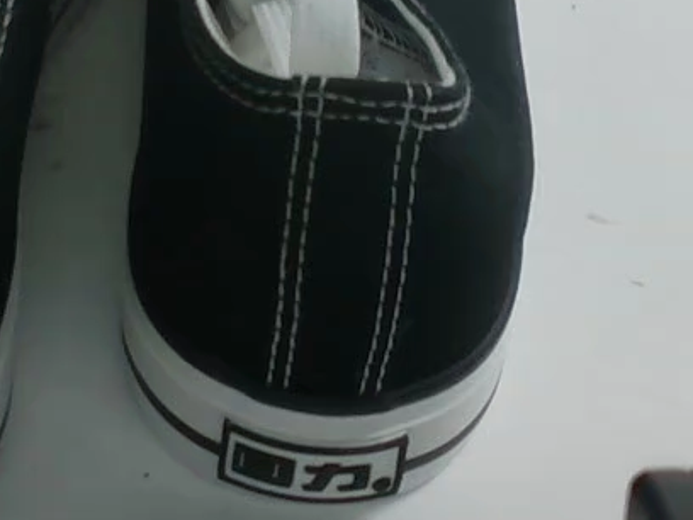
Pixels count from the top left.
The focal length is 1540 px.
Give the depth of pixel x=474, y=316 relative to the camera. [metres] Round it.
Around 0.24 metres.
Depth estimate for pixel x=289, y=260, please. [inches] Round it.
Somewhere near 9 inches.
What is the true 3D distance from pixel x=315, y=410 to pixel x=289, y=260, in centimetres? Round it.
Straight line: 3 centimetres.
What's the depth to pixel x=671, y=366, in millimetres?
Roughly 299 millimetres.
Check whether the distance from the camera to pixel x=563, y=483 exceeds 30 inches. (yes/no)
no
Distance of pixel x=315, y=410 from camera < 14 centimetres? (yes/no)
no
